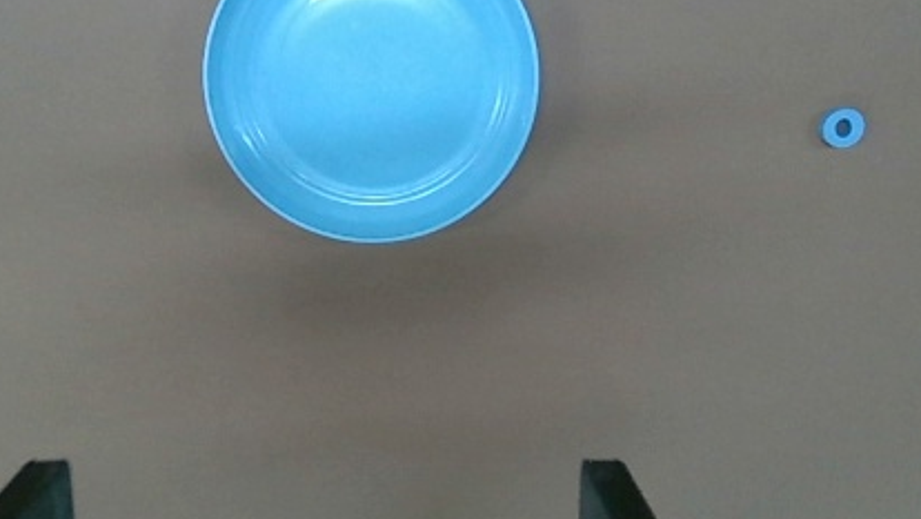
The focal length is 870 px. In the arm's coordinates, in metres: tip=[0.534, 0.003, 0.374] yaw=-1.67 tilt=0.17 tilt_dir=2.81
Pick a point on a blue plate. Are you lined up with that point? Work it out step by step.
Blue plate: pixel (372, 54)
Going straight down, the gripper lands at: (389, 98)
Offset right in the picture ≈ -0.010 m
Offset up in the picture ≈ 0.027 m
Picture right, in the arm's axes = (cos(yaw), sin(yaw)) = (cos(-1.67), sin(-1.67)) = (-0.099, -0.995)
Picture up, in the arm's axes = (-sin(yaw), cos(yaw)) = (0.995, -0.099)
Move = offset right × picture right + offset up × picture up = -0.010 × (-0.099, -0.995) + 0.027 × (0.995, -0.099) = (0.028, 0.007) m
Goal = tip + move = (0.534, 0.003) + (0.028, 0.007) = (0.562, 0.010) m
Distance to move = √(0.028² + 0.007²) = 0.029 m
Lined up (within 0.02 m)? 0.029 ≥ 0.02, so no
